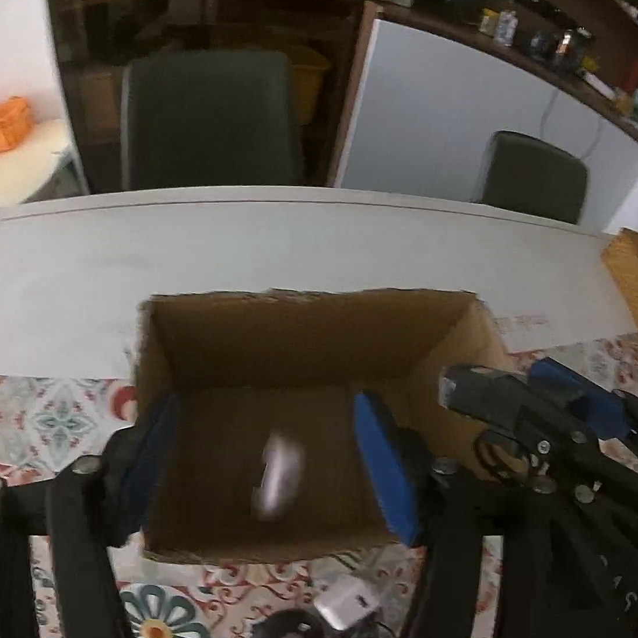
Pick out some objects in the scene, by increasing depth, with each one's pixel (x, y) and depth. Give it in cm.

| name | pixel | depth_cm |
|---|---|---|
| small white object | [350, 599] | 19.6 |
| open cardboard box | [242, 369] | 28.9 |
| small white object | [283, 456] | 29.3 |
| black chair | [525, 174] | 53.8 |
| black chair | [193, 118] | 68.6 |

